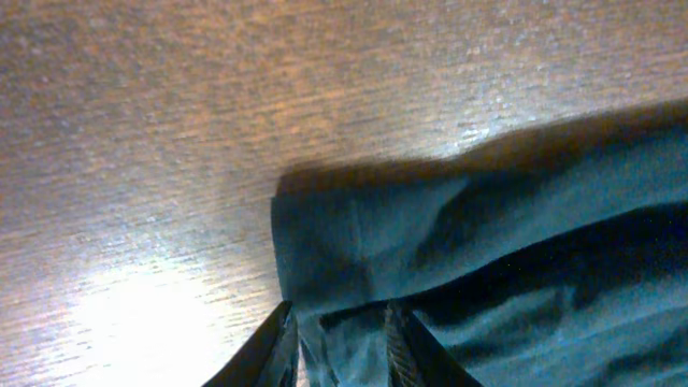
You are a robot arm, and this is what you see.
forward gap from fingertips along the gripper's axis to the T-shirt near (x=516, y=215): 0.018 m
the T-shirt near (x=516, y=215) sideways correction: 0.051 m right
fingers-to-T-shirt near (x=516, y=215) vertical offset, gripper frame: 0.022 m up
